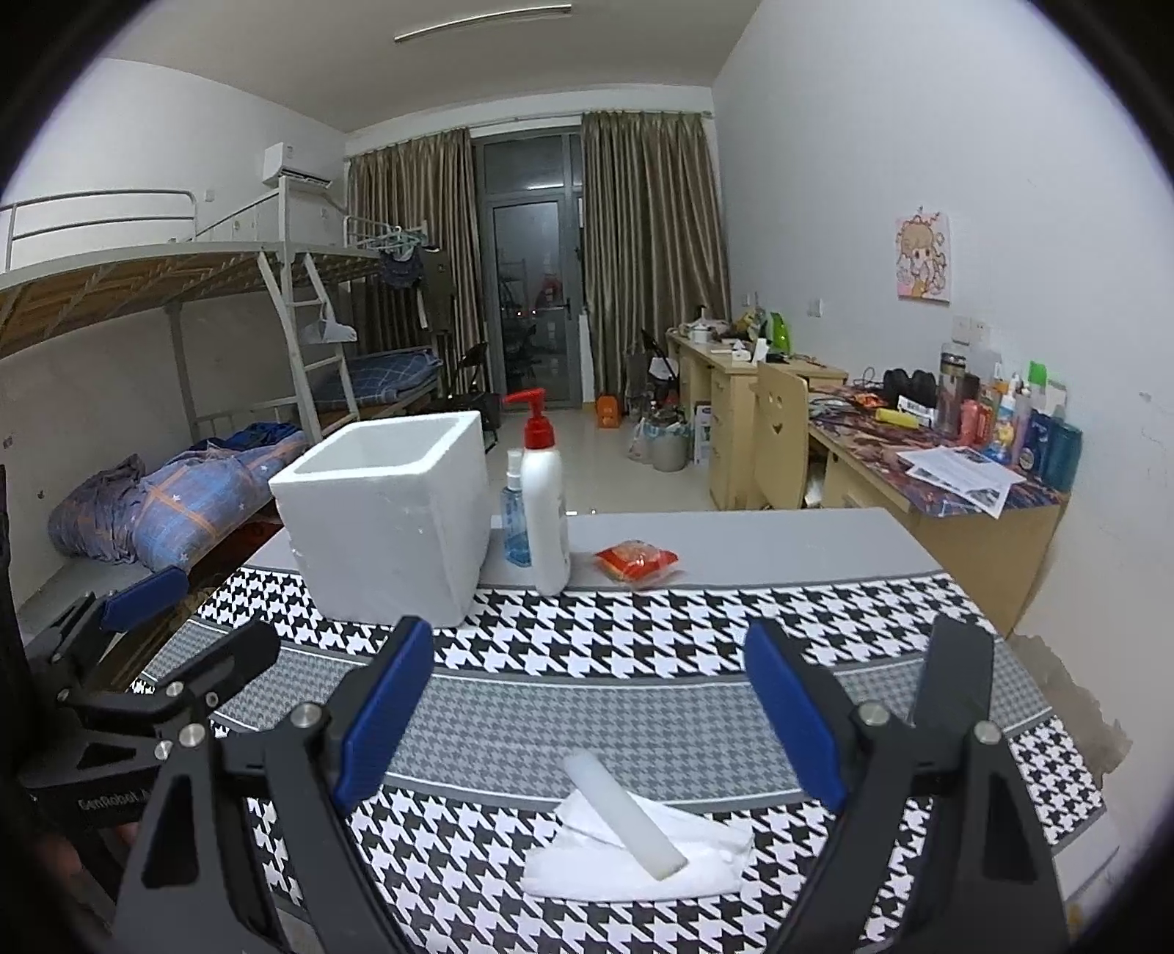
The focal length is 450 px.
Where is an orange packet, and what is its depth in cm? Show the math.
Location: (635, 562)
Edge pixels: (604, 573), (669, 551)
Apparent size = sqrt((669 - 604)**2 + (573 - 551)**2) = 69 px
Real size ~ 7.0 cm
Distance from the camera = focal length * real size / apparent size = 450 * 7.0 / 69 = 45.7 cm
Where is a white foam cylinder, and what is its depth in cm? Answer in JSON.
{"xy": [624, 815], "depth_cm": 21.7}
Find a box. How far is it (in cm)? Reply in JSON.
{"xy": [389, 514], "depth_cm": 34.2}
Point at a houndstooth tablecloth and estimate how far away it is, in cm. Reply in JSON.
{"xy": [661, 646], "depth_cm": 36.6}
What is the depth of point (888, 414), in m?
0.939
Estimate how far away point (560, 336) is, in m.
3.786
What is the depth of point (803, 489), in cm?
103.5
